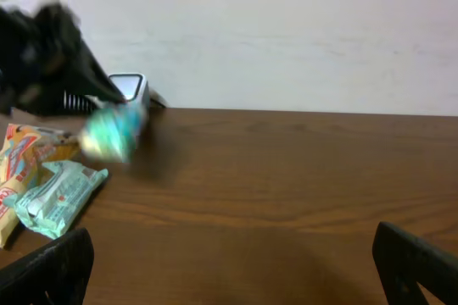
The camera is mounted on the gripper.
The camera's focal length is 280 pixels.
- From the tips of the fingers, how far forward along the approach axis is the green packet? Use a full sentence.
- The green packet lies ahead of the gripper tips, along the gripper axis, by 6.9 inches.
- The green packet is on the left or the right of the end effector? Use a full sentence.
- To center on the green packet, the arm must translate left.
